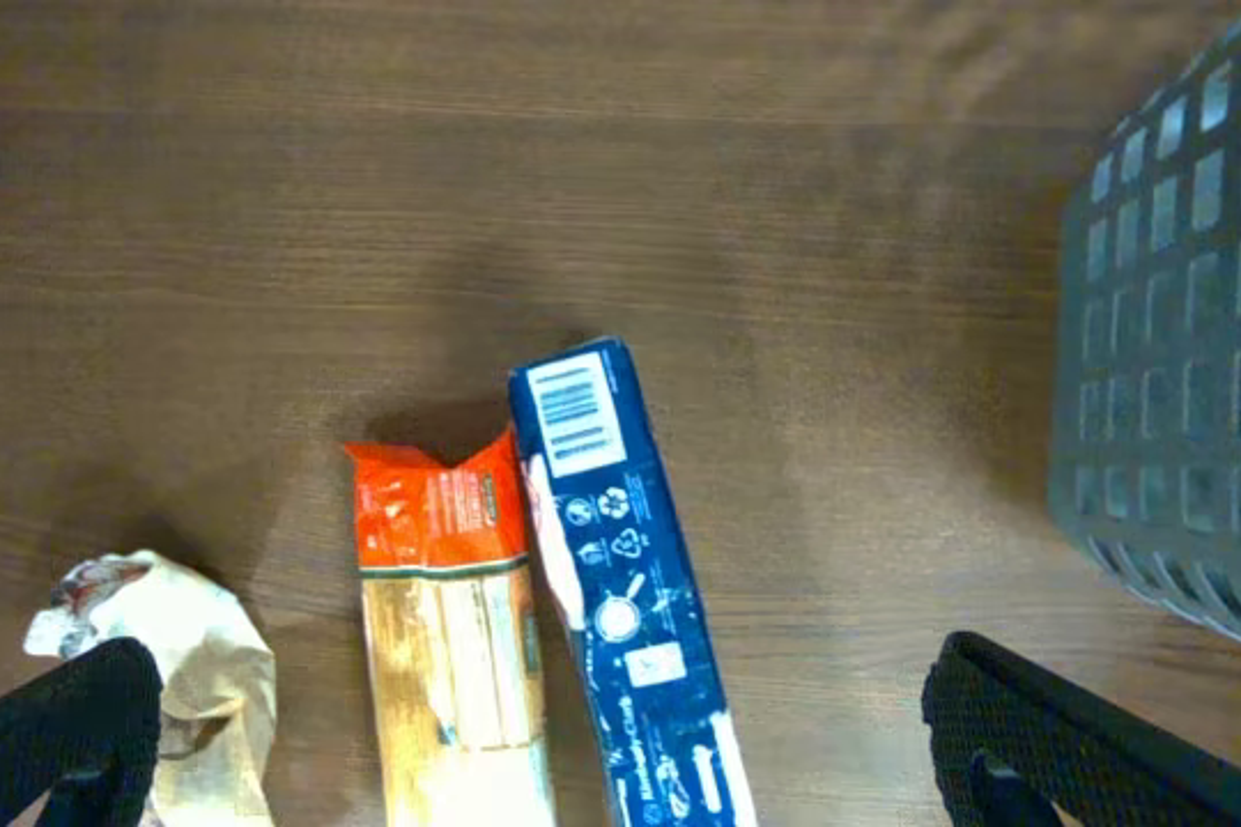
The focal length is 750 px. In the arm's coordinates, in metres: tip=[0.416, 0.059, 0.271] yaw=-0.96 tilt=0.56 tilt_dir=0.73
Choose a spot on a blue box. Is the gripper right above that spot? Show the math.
Blue box: at (614, 550)
Going straight down, the gripper lands at: (600, 549)
Gap right in the picture ≈ 0.006 m
Gap up in the picture ≈ 0.000 m
Picture right, in the arm's axes = (cos(yaw), sin(yaw)) = (cos(-0.96), sin(-0.96)) = (0.574, -0.819)
Picture up, in the arm's axes = (-sin(yaw), cos(yaw)) = (0.819, 0.574)
Move = gap right · picture right + gap up · picture up = 0.006 · (0.574, -0.819) + 0.000 · (0.819, 0.574) = (0.003, -0.005) m
New position = tip + move = (0.416, 0.059) + (0.003, -0.005) = (0.419, 0.054) m
Length of the move = √(0.003² + (-0.005)²) = 0.006 m
Lined up (within 0.02 m)? 0.006 < 0.02, so yes
